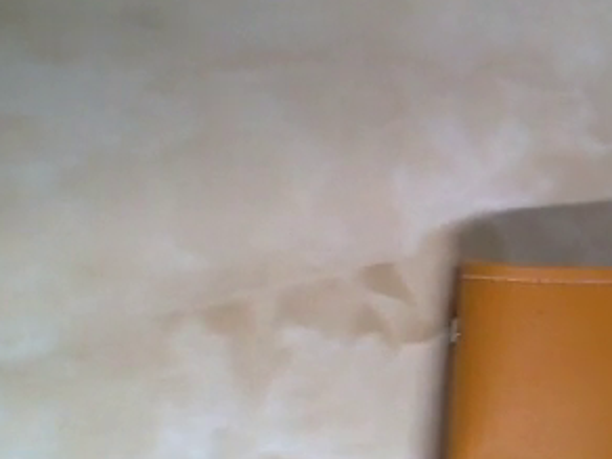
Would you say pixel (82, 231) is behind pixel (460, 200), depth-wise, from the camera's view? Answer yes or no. no
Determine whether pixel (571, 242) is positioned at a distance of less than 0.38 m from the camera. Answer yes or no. yes
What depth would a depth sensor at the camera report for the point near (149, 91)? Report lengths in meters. 0.164 m
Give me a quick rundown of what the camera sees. Most of the view is a pale cream and beige surface with soft, mottled patches. In the lower right there's part of an orange item with a stitched-looking line near its top edge, and a grey area just above it. No gripper fingers are clearly visible.
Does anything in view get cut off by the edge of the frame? Yes, at the lower right.
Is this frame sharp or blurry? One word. Blurry
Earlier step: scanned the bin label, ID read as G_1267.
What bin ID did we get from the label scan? G_1267
